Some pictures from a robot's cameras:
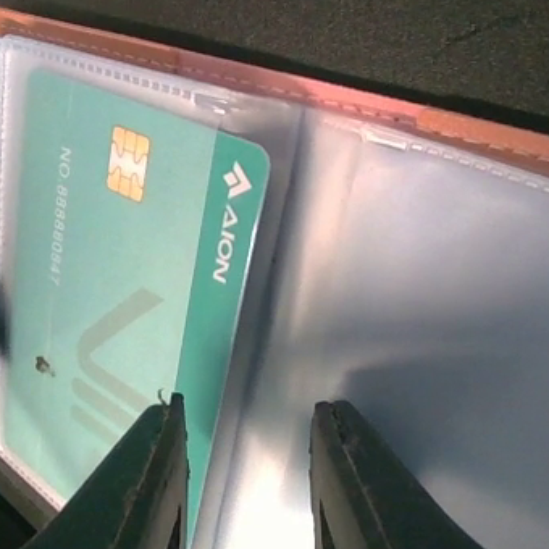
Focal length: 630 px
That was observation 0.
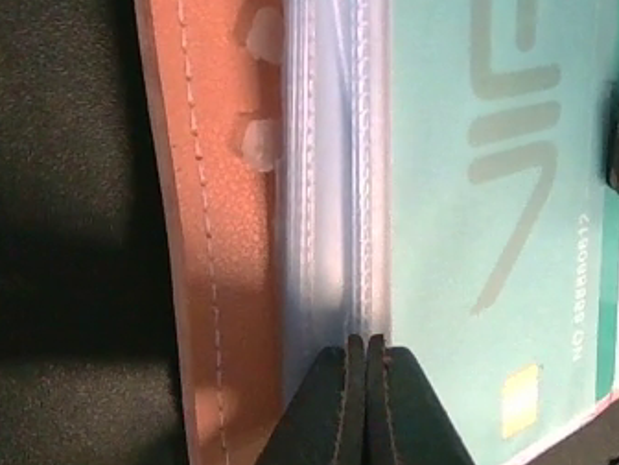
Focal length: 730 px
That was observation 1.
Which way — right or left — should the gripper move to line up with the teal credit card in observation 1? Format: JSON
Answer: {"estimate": "right"}
